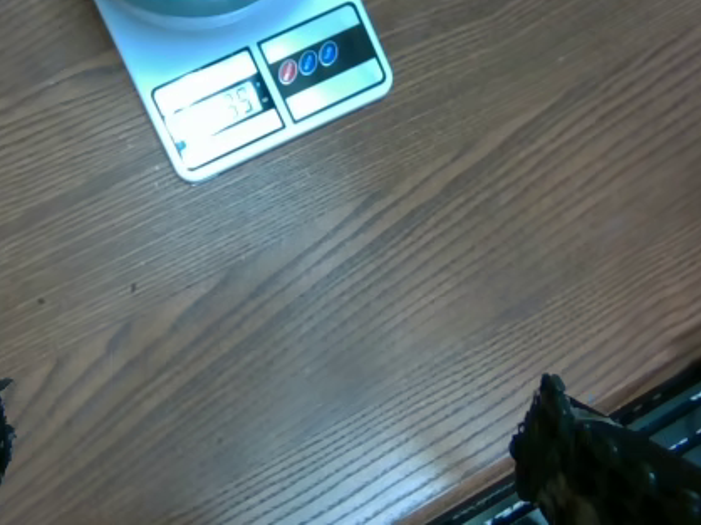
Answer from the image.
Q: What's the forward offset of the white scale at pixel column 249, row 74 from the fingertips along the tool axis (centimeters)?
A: 27.6
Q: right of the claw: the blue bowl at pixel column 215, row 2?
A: No
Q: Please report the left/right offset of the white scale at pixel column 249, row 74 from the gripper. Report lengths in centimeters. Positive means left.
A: 1.6
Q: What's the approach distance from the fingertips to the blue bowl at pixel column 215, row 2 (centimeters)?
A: 23.5
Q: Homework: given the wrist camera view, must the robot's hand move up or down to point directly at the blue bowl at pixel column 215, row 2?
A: up
